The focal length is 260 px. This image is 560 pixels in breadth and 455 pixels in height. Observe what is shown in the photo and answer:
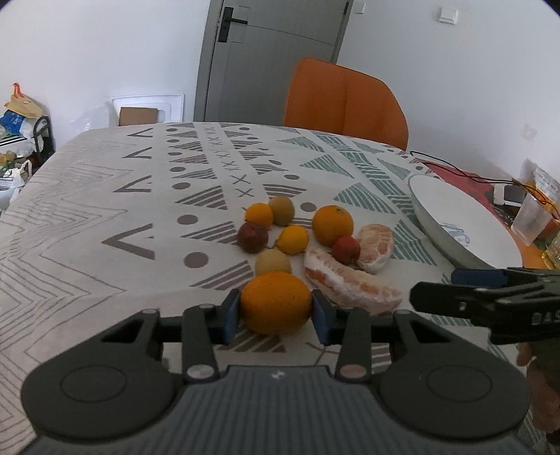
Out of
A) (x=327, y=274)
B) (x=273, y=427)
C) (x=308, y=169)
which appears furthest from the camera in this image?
(x=308, y=169)

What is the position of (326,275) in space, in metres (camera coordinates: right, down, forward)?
(0.036, 0.030, 0.186)

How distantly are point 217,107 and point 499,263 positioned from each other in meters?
1.625

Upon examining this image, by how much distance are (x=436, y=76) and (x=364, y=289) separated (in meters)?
1.163

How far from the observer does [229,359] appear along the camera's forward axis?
13.8 centimetres

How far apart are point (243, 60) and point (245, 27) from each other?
0.720 feet

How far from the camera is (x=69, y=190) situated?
215mm

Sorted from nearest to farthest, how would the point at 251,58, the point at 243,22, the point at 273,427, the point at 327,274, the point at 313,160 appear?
the point at 273,427
the point at 327,274
the point at 313,160
the point at 243,22
the point at 251,58

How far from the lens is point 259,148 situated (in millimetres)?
364

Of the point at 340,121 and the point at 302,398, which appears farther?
the point at 340,121

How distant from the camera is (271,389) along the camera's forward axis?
0.175 feet

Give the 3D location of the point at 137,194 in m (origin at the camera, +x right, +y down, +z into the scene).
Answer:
(-0.140, -0.039, 0.229)

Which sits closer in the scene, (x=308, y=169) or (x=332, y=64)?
(x=308, y=169)

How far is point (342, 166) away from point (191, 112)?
1400mm

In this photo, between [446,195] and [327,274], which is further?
[446,195]

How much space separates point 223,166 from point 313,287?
0.612 ft

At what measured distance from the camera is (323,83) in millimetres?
676

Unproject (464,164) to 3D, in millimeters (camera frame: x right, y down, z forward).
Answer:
(733, -274, 804)

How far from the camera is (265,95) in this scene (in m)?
1.516

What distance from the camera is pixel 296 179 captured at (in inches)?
11.79

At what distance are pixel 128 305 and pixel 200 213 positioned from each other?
0.357ft

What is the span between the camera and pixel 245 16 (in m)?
1.120

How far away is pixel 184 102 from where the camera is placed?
1.382 metres
